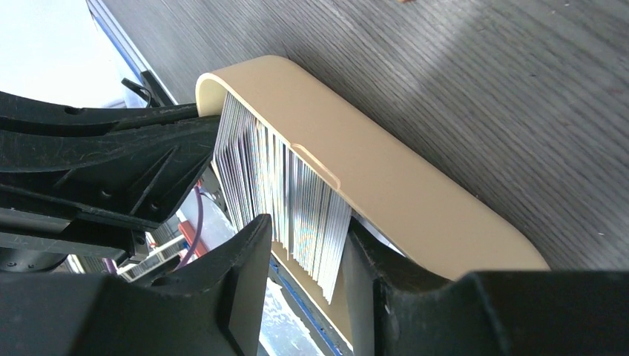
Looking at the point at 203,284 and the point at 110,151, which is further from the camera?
the point at 110,151

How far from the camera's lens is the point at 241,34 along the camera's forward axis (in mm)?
191

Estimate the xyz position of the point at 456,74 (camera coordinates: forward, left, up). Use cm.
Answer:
(10.2, -4.6, 3.4)

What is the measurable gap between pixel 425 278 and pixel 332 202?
0.069 metres

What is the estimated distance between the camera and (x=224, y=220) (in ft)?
1.484

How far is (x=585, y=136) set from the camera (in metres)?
0.083

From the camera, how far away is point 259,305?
0.113m

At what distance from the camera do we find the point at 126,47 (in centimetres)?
44.1

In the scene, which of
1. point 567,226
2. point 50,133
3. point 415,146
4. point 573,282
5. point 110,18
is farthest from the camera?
point 110,18

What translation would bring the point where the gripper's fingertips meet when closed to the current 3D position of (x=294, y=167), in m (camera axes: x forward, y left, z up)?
(0.002, 0.005, 0.025)

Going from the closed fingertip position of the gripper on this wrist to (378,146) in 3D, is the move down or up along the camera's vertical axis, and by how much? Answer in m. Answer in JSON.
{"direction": "up", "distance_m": 0.032}

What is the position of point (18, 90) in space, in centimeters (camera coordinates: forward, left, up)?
(52.6, 48.5, 15.1)

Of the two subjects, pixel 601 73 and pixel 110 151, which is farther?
pixel 110 151

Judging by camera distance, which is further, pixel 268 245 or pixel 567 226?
pixel 268 245

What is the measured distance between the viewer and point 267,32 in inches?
6.67

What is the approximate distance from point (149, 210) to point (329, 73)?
0.134 meters

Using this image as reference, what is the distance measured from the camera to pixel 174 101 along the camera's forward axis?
37.7cm

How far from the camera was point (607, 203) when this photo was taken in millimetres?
86

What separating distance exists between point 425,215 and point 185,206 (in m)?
0.669

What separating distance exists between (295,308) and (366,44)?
0.326 m

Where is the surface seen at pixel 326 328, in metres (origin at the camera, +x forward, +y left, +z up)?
(0.327, -0.016, -0.150)

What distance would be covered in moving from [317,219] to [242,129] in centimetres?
5.8

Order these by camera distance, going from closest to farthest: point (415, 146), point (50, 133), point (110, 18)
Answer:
1. point (415, 146)
2. point (50, 133)
3. point (110, 18)

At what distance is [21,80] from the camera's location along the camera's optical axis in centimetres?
51.8

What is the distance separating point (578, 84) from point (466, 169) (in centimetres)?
4.3

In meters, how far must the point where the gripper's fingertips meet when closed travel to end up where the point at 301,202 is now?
0.011

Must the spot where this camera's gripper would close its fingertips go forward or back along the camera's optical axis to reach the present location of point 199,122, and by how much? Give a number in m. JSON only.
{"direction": "forward", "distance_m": 0.031}
